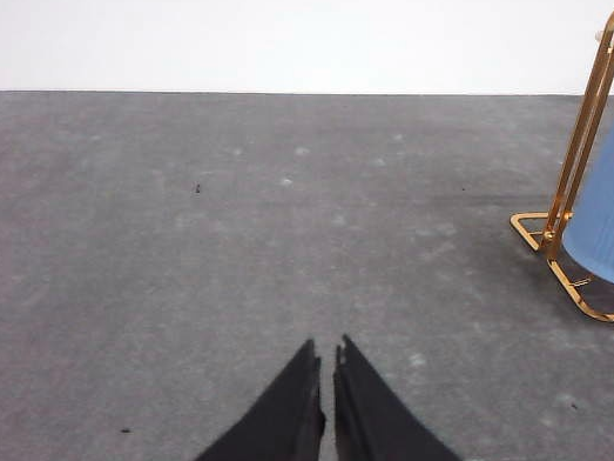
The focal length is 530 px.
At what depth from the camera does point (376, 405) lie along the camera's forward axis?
0.093 meters

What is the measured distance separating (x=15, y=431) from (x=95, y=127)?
0.404m

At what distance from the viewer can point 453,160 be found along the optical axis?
0.532m

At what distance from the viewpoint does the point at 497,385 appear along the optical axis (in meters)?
0.278

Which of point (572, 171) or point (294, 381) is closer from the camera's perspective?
point (294, 381)

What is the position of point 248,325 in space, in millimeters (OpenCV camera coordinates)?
(-34, 56, 315)

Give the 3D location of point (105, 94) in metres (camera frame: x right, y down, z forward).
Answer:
(-0.255, -0.172, 0.687)

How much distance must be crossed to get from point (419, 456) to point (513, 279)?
0.307 m

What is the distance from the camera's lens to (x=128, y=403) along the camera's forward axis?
0.870 ft

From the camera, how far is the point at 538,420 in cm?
25.9

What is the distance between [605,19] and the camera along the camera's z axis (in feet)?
2.207

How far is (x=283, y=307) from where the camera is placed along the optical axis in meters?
0.330

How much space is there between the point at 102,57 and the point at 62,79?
6.1 cm

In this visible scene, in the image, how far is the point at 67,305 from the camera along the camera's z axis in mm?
329

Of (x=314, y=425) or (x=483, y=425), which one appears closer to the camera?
(x=314, y=425)

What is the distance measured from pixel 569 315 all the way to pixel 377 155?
26.3 centimetres

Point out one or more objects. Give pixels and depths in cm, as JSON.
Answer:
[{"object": "rack", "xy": [589, 111], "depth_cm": 32.0}]

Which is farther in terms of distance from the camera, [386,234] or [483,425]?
[386,234]
